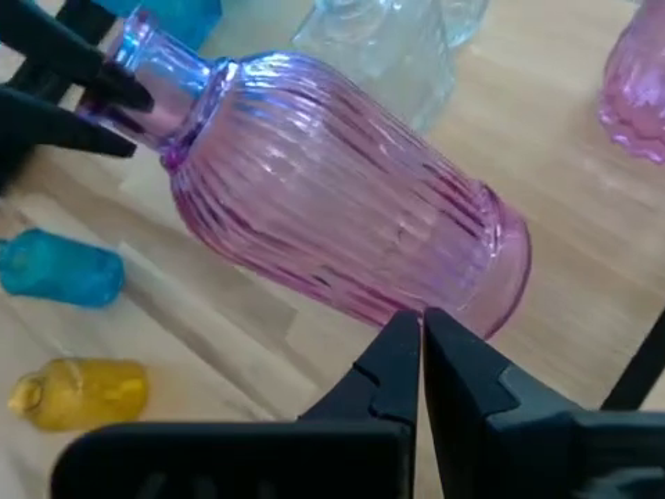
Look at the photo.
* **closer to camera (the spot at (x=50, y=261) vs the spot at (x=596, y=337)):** The spot at (x=596, y=337)
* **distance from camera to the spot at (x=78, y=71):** 0.10 m
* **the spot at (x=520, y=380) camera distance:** 0.07 m
